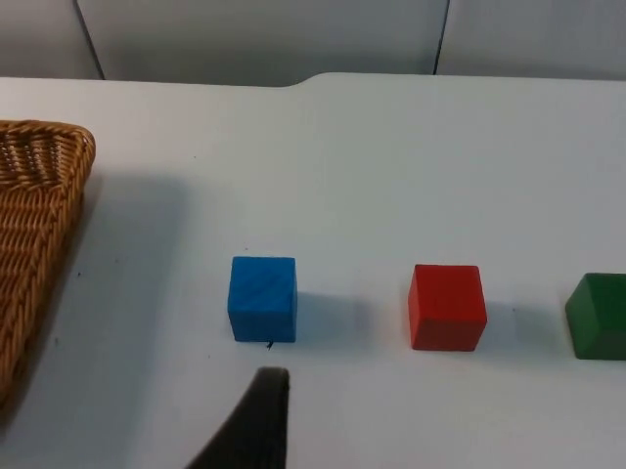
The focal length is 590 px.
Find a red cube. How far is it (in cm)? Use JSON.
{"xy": [446, 308], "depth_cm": 41.7}
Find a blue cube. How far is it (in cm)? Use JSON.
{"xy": [262, 298], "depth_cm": 42.3}
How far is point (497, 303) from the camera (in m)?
0.477
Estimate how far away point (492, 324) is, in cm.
46.5
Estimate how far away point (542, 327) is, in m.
0.463
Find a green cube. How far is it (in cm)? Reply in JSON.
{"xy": [599, 316], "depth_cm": 41.7}
